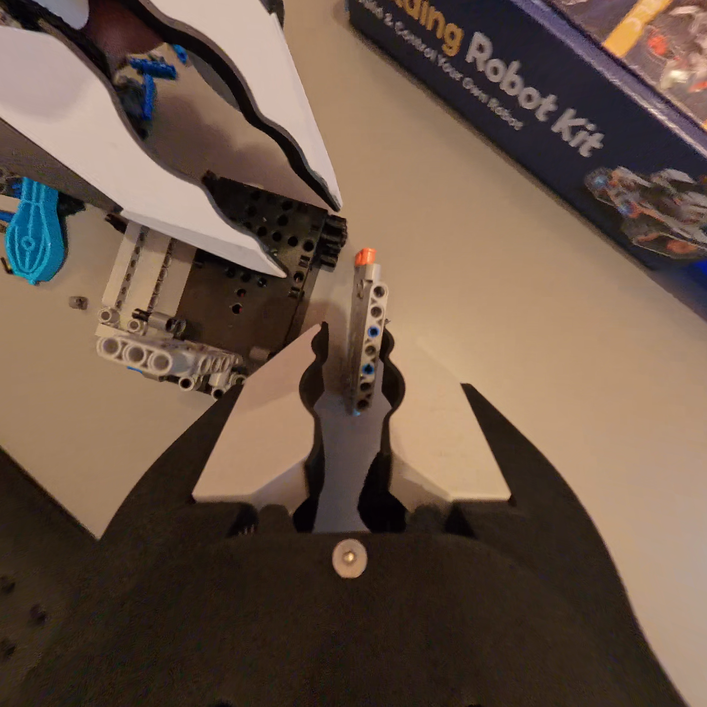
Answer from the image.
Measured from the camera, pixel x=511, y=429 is 7.8 centimeters away.
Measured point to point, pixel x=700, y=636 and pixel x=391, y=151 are 31.8 centimeters apart.
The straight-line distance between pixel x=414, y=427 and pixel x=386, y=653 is 4.6 centimeters.
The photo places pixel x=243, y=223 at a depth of 14.6 centimeters.
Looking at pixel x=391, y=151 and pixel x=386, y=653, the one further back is pixel x=391, y=151.
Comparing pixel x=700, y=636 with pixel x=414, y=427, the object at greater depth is pixel x=700, y=636.
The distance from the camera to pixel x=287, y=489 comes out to 6.8 centimeters.
